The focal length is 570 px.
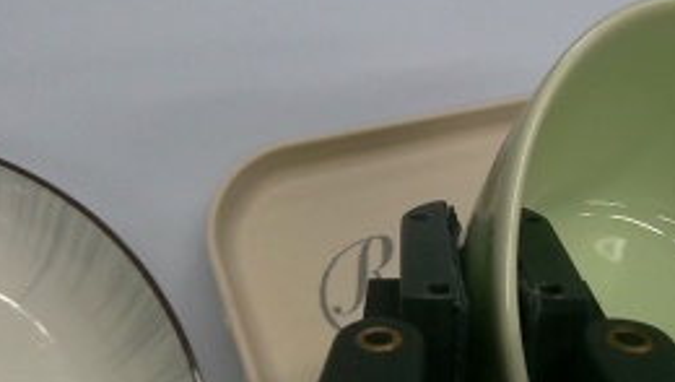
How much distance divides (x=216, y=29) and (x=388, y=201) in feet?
0.315

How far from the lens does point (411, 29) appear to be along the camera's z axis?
0.251 meters

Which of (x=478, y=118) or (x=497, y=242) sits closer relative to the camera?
(x=497, y=242)

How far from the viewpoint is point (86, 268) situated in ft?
0.493

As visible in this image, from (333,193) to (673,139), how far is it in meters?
0.112

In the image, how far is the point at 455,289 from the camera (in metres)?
0.075

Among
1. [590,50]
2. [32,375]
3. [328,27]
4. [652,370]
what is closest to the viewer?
[652,370]

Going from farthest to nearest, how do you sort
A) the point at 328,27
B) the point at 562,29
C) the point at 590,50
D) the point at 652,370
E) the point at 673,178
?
the point at 562,29, the point at 328,27, the point at 673,178, the point at 590,50, the point at 652,370

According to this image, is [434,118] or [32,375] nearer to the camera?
[32,375]

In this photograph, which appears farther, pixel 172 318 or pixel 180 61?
pixel 180 61

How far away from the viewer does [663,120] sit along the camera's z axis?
0.111 metres

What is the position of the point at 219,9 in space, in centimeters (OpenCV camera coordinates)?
(-4.6, -7.2, 23.4)

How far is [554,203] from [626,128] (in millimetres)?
28

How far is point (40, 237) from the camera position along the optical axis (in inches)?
6.03

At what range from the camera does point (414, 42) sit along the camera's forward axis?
24.8 cm

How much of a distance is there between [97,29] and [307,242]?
0.111 m

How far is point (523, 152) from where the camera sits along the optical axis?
77 mm

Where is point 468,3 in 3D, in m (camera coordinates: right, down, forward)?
(0.063, -0.090, 0.268)

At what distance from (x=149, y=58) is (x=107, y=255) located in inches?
3.70

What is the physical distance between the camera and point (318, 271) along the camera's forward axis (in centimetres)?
18.2

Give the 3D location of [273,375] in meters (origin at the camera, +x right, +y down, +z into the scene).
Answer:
(-0.018, 0.053, 0.163)

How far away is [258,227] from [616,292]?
0.110 metres

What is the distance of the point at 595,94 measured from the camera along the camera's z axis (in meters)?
0.099
